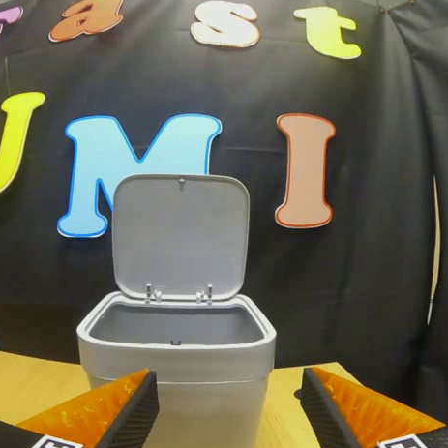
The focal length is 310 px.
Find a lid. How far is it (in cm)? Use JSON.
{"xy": [177, 211], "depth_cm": 41.3}
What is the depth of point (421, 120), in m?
0.649
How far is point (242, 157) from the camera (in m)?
0.638
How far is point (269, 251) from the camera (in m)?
0.691
